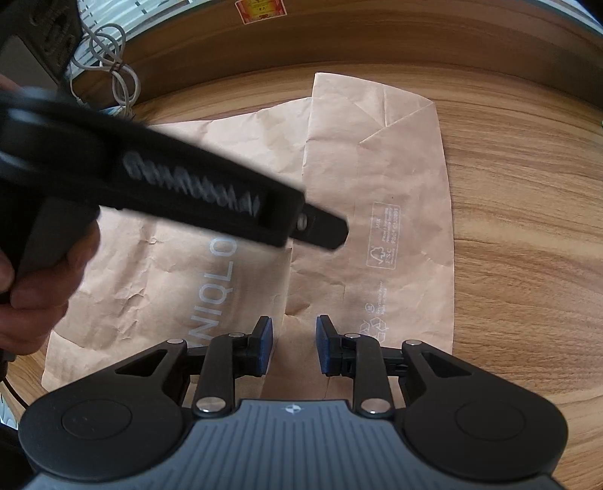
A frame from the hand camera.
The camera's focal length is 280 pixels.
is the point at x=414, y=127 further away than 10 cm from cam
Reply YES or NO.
YES.

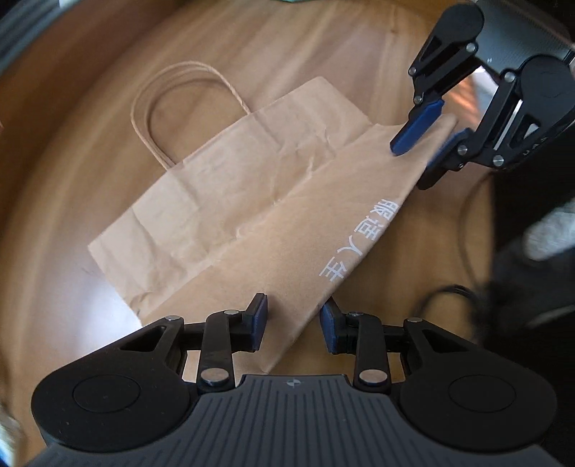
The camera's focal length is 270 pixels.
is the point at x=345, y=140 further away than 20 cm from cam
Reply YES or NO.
YES.

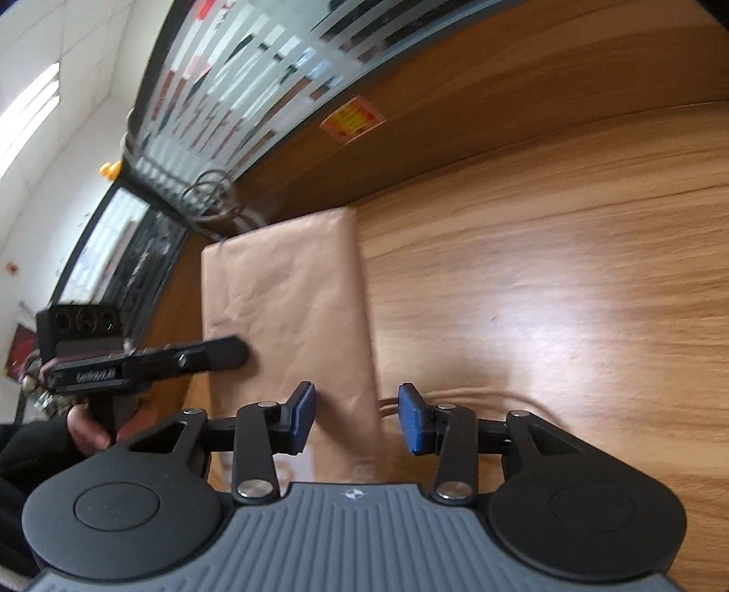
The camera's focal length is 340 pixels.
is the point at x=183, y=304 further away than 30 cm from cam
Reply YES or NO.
YES.

